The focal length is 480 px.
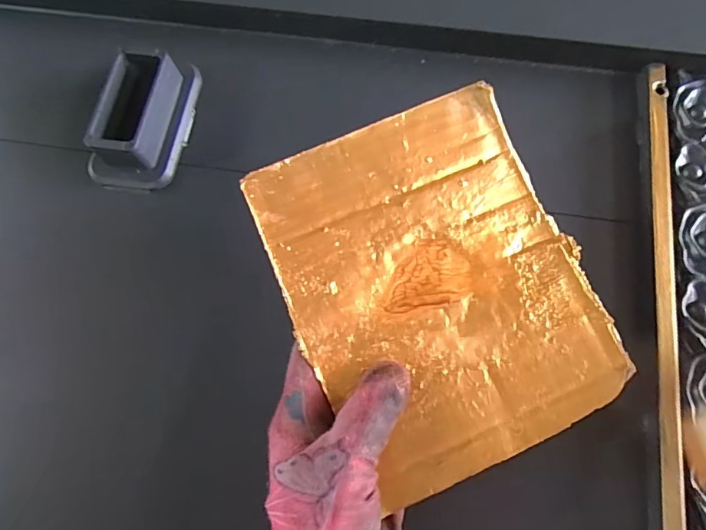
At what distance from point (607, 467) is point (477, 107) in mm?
209

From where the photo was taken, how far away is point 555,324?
233 mm

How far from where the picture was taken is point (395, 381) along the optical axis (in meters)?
0.223

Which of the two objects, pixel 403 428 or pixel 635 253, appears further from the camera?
pixel 635 253

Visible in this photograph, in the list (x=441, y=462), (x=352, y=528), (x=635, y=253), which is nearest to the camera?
(x=352, y=528)

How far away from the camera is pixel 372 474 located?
205 mm

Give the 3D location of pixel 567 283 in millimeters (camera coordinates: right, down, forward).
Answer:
(106, 9, 236)

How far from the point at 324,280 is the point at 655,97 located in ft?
0.814

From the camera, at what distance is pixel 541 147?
32.1 centimetres

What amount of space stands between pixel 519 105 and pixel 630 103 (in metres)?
0.072

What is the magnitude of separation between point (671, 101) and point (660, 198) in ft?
0.239

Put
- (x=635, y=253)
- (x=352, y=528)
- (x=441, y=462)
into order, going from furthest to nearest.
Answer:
(x=635, y=253) > (x=441, y=462) > (x=352, y=528)

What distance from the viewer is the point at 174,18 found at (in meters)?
0.357

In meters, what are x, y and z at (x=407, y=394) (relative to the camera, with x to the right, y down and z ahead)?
(0.025, 0.059, 0.224)

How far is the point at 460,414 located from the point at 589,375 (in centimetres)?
6.3

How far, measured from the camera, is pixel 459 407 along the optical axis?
0.231 m

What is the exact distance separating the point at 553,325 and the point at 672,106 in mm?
186

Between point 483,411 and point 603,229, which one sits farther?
point 603,229

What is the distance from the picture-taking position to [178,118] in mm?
327

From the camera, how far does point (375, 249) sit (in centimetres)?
24.2

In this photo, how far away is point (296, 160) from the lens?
247 mm

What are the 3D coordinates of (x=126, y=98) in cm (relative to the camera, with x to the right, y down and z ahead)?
(-15.3, -11.2, 32.4)
